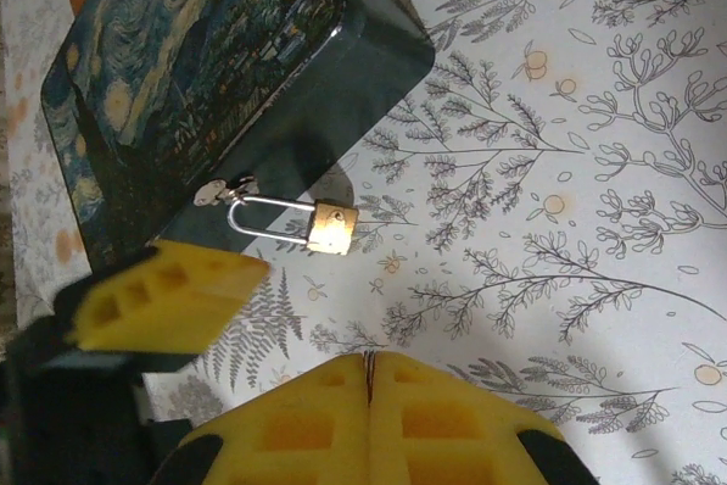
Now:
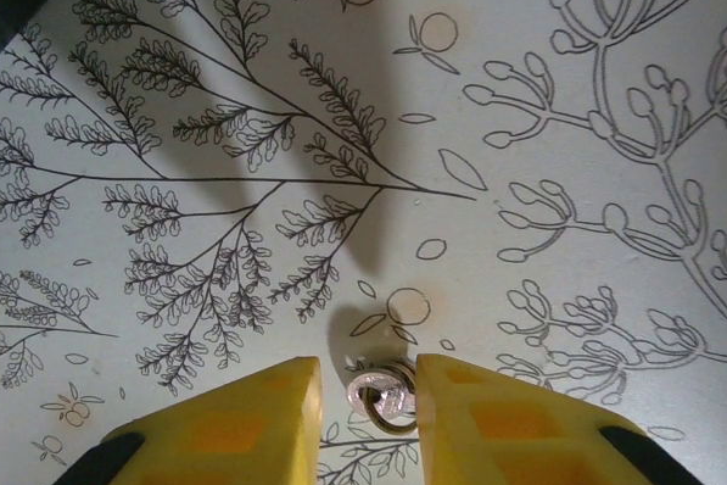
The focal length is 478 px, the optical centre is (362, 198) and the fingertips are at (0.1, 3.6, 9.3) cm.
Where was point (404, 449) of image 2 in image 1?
[550, 281]
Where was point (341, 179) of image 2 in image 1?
[526, 148]
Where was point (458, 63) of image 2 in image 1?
[576, 98]
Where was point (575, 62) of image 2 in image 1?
[625, 94]
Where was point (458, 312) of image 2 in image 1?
[577, 206]
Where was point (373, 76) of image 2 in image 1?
[540, 105]
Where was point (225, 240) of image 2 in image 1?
[473, 177]
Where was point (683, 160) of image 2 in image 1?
[678, 130]
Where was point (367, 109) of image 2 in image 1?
[538, 118]
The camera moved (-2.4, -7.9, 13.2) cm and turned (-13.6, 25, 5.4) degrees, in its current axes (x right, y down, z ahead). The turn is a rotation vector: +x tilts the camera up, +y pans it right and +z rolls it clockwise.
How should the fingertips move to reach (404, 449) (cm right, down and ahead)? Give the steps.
Same point in image 1: (550, 281)
Lens distortion: small
With the camera's turn undone = (550, 281) rotated by (13.6, -25, -5.4) degrees = (332, 156)
Disparity in y = 156 - 449 = -293 px
Pixels from centre = 156 - 198 = -42 px
Depth = (focal length · move down - pixels from centre · move ahead) / disparity = (478 · (-7.9) - (-42) · 13.2) / (-293) = (-3776.2 - (-554.4)) / (-293) = -3221.8 / (-293) = 11.0 cm
Right of the camera = (x - centre x) · depth / focal length = (404 - 362) · 11.0 / 478 = 1.0 cm
Down from the camera = (y - centre y) · depth / focal length = (449 - 198) · 11.0 / 478 = 5.8 cm
Offset = (right, down, depth) - fingertips = (1.0, 5.8, 11.0) - (0.1, 3.6, 9.3) = (0.9, 2.2, 1.7) cm
Would closing now pinch that exact spot? no
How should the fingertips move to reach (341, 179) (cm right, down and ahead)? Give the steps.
Same point in image 1: (526, 148)
Lens distortion: small
With the camera's turn undone = (526, 148) rotated by (13.6, -25, -5.4) degrees = (303, 26)
Disparity in y = 26 - 179 = -153 px
Pixels from centre = 26 - 198 = -172 px
Depth = (focal length · move down - pixels from centre · move ahead) / disparity = (478 · (-7.9) - (-172) · 13.2) / (-153) = (-3776.2 - (-2270.4)) / (-153) = -1505.8 / (-153) = 9.8 cm
Right of the camera = (x - centre x) · depth / focal length = (341 - 362) · 9.8 / 478 = -0.4 cm
Down from the camera = (y - centre y) · depth / focal length = (179 - 198) · 9.8 / 478 = -0.4 cm
Offset = (right, down, depth) - fingertips = (-0.4, -0.4, 9.8) - (0.1, 3.6, 9.3) = (-0.5, -4.0, 0.5) cm
Would closing now pinch that exact spot? no
